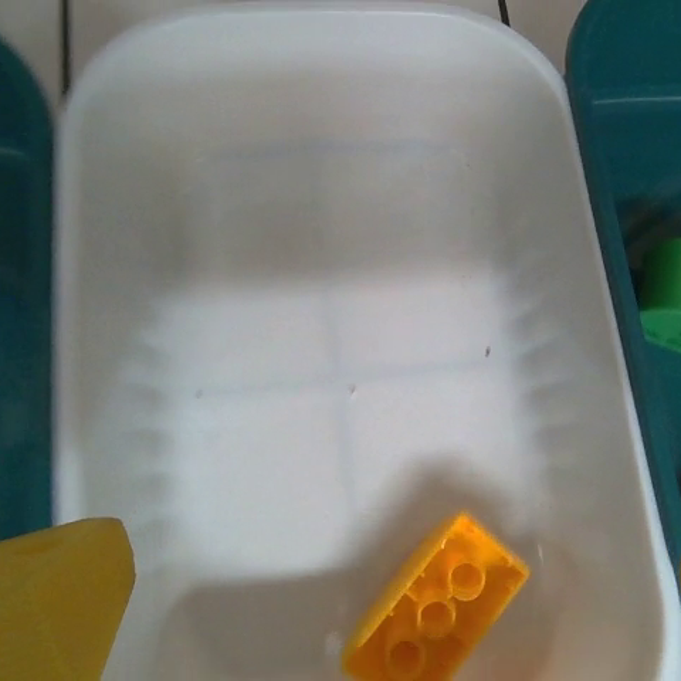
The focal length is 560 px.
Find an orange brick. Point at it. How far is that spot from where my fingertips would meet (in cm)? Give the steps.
Where the fingertips would meet: pixel (407, 548), depth ≈ 9.4 cm
Orange brick: pixel (436, 599), depth ≈ 18.6 cm
Forward = object depth − fingertip depth = 18.6 − 9.4 = 9.2 cm
Right of the fingertips ≈ 1.1 cm
Down from the fingertips ≈ 5.1 cm
Total distance = √(forward² + right² + down²) = √(9.2² + 1.1² + 5.1²) = 10.6 cm
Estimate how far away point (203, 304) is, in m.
0.218
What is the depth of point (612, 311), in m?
0.170
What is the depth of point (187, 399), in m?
0.209
